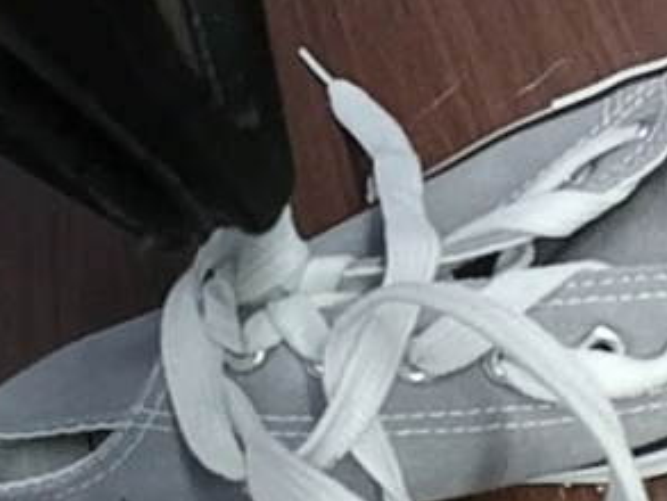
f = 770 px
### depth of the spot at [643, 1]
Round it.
Approximately 20cm.

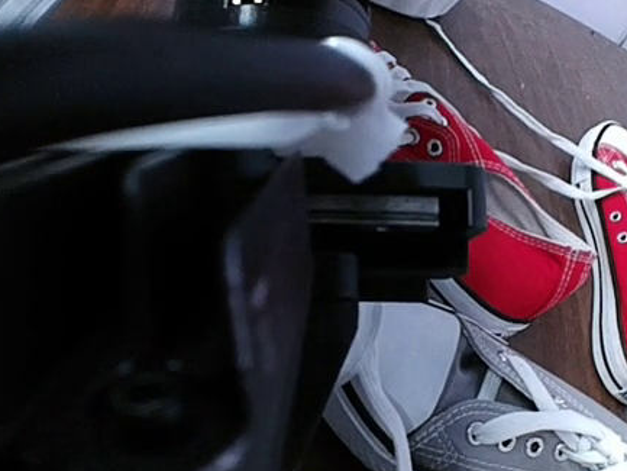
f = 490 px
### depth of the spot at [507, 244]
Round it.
Approximately 24cm.

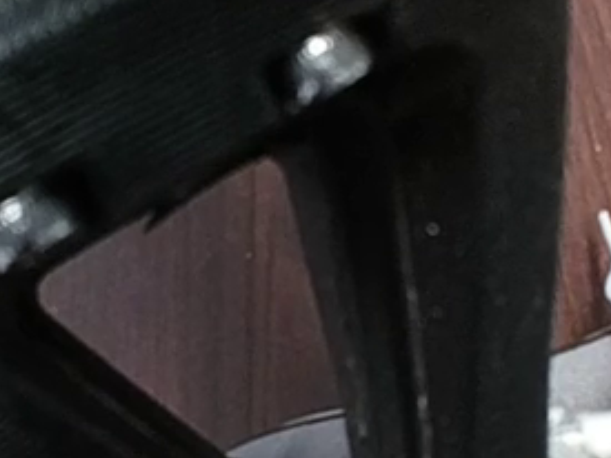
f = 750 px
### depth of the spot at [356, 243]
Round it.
Approximately 6cm.

